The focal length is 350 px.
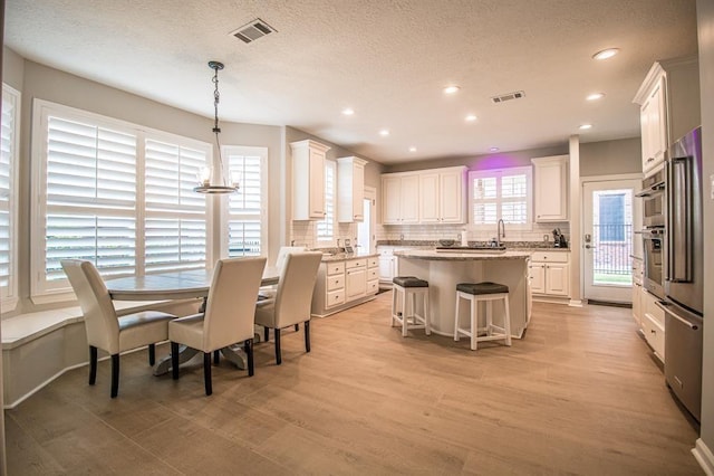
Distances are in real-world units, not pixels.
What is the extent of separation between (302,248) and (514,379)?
2769 millimetres

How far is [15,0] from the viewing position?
7.70ft

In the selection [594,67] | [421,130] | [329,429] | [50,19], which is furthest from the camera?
[421,130]

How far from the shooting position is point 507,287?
141 inches

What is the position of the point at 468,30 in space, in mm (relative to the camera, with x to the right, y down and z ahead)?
(861, -1606, 2689)

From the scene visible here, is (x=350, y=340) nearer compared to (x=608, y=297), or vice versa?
(x=350, y=340)

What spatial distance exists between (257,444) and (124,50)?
3.29 m

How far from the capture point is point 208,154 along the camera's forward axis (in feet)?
15.3

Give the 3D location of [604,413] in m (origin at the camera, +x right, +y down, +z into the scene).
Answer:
(1.63, 1.16, 2.29)

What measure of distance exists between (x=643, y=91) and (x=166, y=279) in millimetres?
4978

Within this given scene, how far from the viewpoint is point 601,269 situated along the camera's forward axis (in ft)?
19.1

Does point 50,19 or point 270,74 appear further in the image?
point 270,74

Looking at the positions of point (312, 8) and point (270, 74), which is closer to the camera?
point (312, 8)

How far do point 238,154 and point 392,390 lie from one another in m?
3.76

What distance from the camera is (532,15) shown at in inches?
98.3

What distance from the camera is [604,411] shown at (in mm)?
2318

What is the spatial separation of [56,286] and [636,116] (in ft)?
23.1

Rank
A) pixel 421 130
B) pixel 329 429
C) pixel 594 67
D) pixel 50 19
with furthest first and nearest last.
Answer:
pixel 421 130 → pixel 594 67 → pixel 50 19 → pixel 329 429

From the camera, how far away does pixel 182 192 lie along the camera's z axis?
4336 mm

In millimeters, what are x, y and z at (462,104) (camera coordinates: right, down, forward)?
(1282, -1621, 4215)

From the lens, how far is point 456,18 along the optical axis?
2.54 metres

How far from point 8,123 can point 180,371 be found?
102 inches

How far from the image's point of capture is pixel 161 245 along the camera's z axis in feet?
13.6
